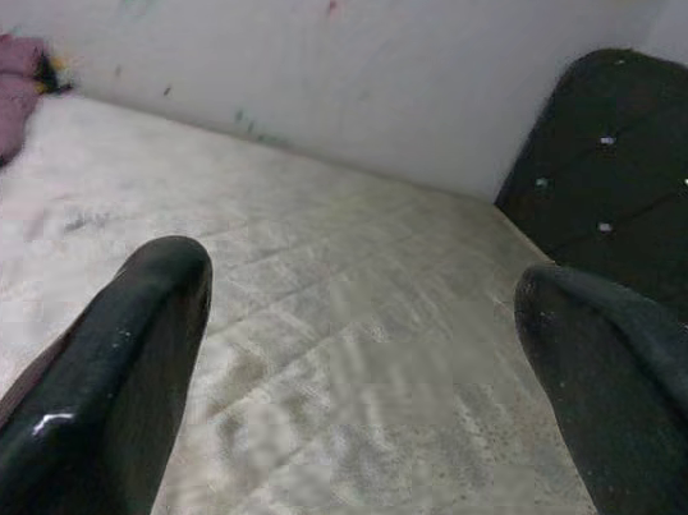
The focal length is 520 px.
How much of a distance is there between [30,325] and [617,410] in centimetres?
64.7

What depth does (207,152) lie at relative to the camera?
3.882 feet

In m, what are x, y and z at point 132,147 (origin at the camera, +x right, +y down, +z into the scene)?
(-0.441, -0.230, 1.065)

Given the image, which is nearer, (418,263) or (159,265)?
(159,265)

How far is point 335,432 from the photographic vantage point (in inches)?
24.28

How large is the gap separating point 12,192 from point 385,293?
62.5 cm

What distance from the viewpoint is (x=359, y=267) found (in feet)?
3.21

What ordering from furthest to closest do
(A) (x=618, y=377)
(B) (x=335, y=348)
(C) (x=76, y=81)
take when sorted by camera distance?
(C) (x=76, y=81), (B) (x=335, y=348), (A) (x=618, y=377)

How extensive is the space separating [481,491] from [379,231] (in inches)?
24.85

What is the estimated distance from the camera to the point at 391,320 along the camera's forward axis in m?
0.87

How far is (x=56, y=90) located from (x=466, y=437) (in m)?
1.11

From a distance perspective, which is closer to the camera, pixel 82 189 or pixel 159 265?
pixel 159 265

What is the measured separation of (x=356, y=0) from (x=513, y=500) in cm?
112.3

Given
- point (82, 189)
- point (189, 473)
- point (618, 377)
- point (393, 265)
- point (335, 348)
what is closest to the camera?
point (618, 377)

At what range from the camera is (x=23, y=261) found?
0.67 m

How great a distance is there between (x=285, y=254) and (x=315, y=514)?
1.590ft

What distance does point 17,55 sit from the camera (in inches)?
41.02

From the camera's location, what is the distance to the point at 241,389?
2.035 ft

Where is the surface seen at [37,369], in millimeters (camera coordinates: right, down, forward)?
(-38, 14, 64)

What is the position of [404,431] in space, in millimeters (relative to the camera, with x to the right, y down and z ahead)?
(76, 218, 661)

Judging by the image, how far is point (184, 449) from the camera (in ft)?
1.72

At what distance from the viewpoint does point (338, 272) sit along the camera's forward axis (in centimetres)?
93.7
